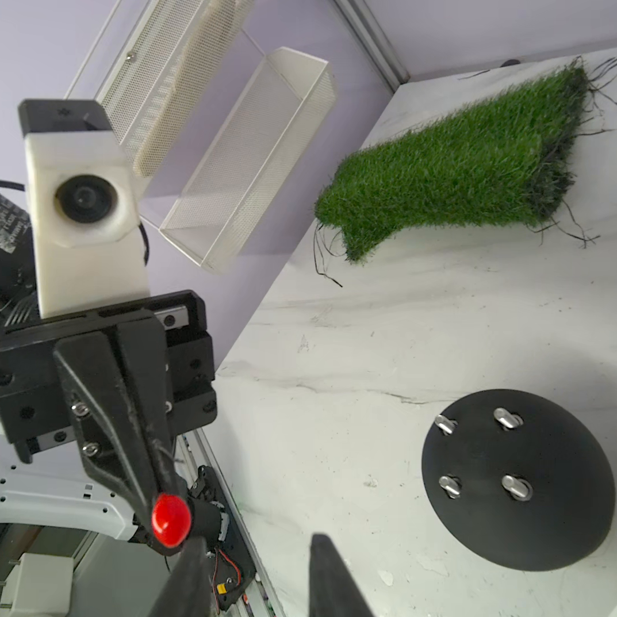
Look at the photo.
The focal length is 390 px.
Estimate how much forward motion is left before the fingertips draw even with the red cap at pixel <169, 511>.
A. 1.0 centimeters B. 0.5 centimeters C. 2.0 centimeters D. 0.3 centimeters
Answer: C
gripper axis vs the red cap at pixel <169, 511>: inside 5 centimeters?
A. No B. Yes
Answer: B
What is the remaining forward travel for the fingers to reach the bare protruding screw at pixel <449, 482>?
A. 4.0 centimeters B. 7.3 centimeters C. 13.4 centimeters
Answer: C
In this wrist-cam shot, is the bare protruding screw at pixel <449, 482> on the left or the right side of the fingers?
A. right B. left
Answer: A
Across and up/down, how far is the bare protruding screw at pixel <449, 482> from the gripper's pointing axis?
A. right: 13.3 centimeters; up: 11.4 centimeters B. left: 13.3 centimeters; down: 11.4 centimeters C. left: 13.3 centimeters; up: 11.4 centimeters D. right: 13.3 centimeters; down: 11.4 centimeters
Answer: D
